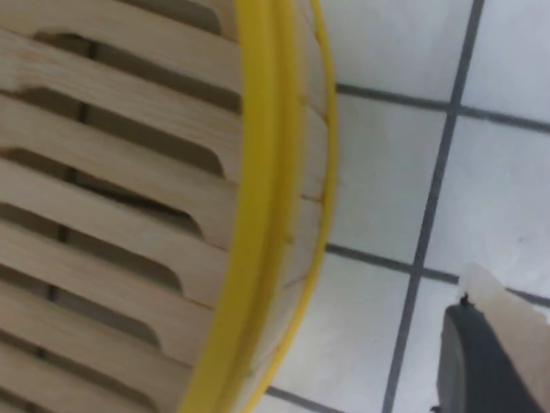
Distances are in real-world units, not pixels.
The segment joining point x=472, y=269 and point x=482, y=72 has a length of 2 in.
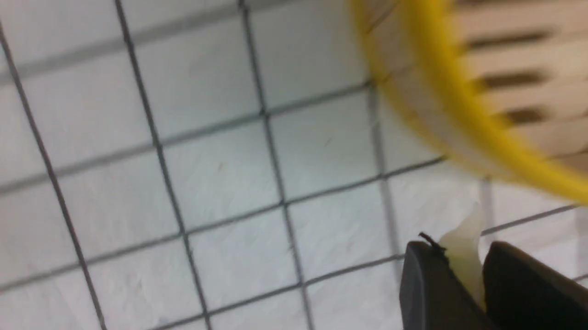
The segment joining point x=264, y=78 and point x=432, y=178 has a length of 4 in.
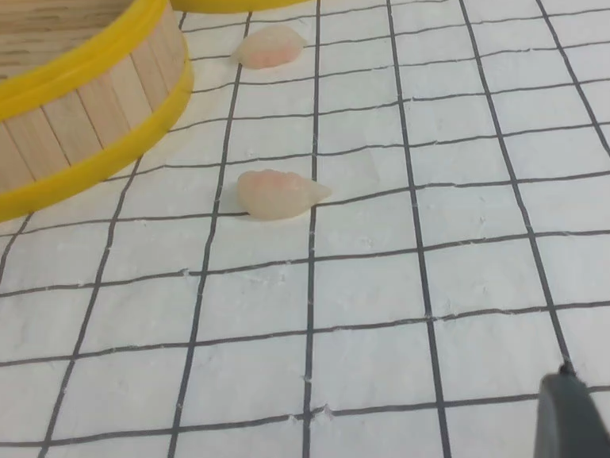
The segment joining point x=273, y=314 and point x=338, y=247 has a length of 2 in.
